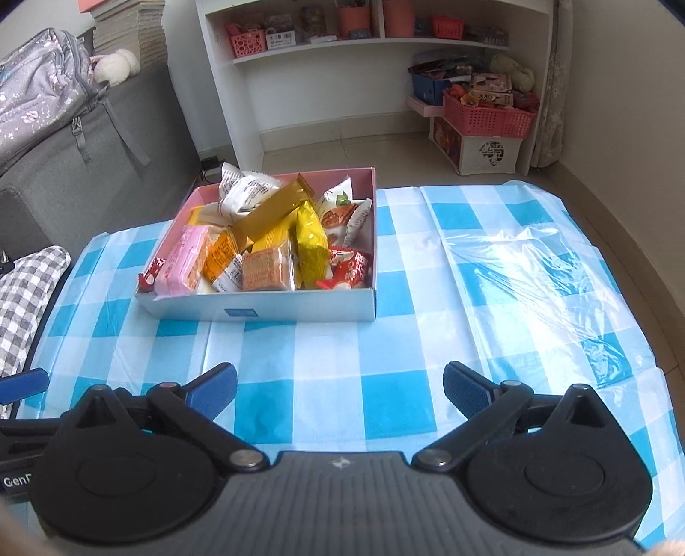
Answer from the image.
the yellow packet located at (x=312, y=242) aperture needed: 3 cm
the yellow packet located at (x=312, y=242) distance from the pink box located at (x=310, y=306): 6 cm
